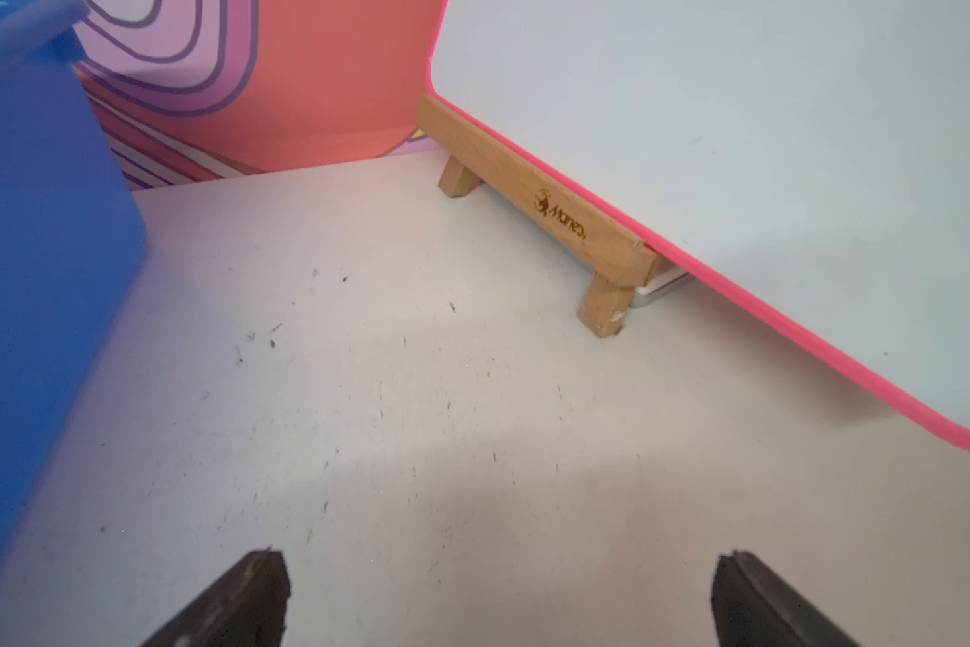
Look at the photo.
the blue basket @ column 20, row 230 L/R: left
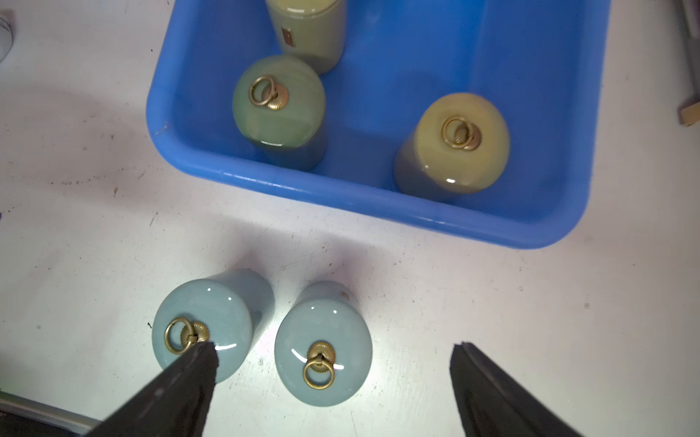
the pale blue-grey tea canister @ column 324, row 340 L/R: left
